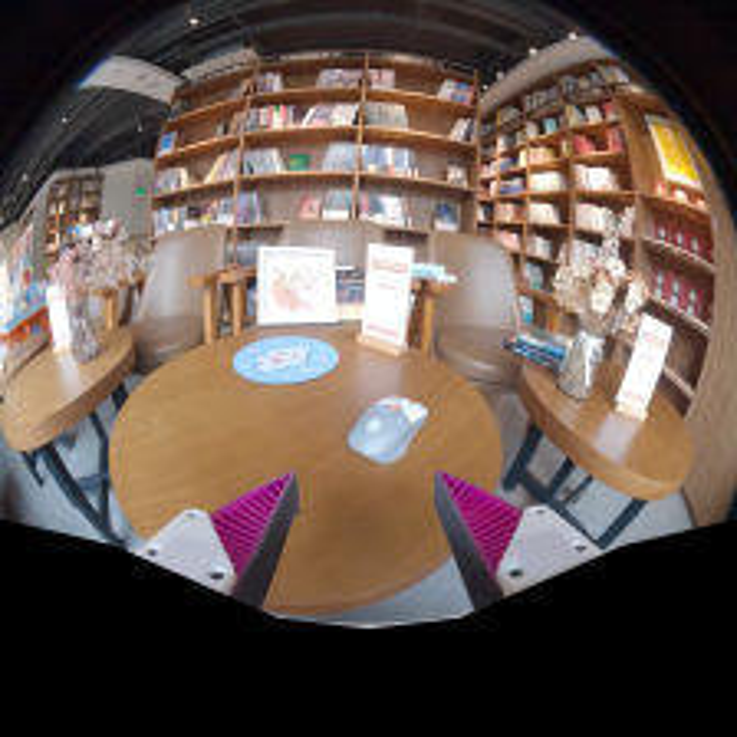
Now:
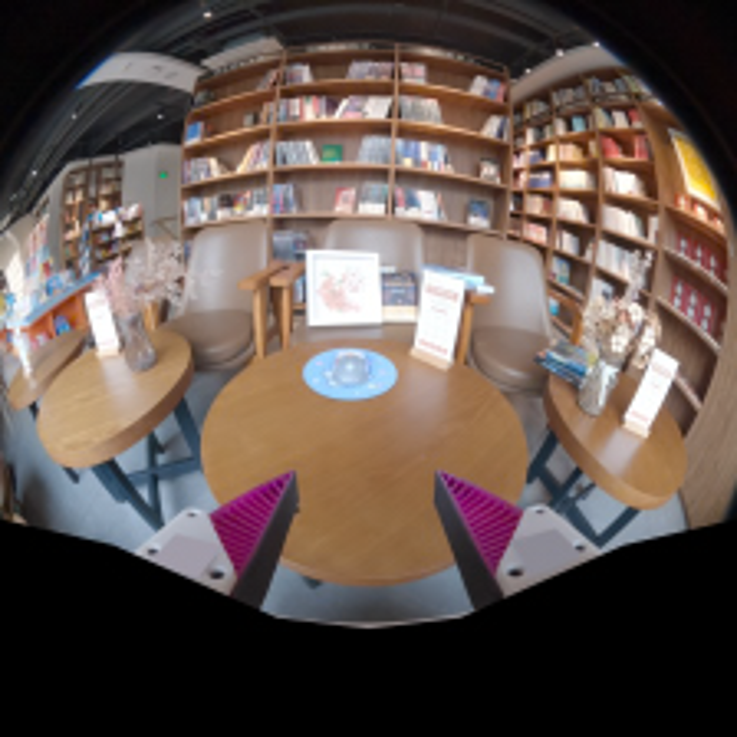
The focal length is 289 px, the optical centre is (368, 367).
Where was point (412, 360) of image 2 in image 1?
[360, 347]
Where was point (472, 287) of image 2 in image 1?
[431, 277]
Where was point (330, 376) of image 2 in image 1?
[262, 361]
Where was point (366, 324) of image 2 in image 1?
[320, 322]
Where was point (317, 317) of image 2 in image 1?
[267, 315]
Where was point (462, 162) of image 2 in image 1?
[429, 168]
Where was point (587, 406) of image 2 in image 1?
[570, 389]
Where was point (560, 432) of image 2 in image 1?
[542, 420]
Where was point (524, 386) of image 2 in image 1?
[496, 380]
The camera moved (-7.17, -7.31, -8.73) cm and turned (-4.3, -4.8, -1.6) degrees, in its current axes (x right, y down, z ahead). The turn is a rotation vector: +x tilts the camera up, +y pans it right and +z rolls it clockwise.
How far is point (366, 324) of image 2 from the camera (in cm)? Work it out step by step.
In image 1: (320, 322)
Lens distortion: small
Corrected for the turn = (320, 322) rotated by (4.3, 4.8, 1.6) degrees = (346, 299)
Shift in y = 299 − 324 = -25 px
Pixels from centre = 299 − 367 = -68 px
Depth = (focal length × move down − pixels from centre × move ahead) ÷ shift = (289 × (-7.31) − (-68) × (-8.73)) ÷ (-25) = (-2112.59 − 593.64) ÷ (-25) = -2706.23 ÷ (-25) = 108.2 cm
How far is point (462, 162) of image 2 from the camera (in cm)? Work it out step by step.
In image 1: (429, 168)
Lens distortion: too large to triangulate
Estimated depth ≈ 178.2 cm
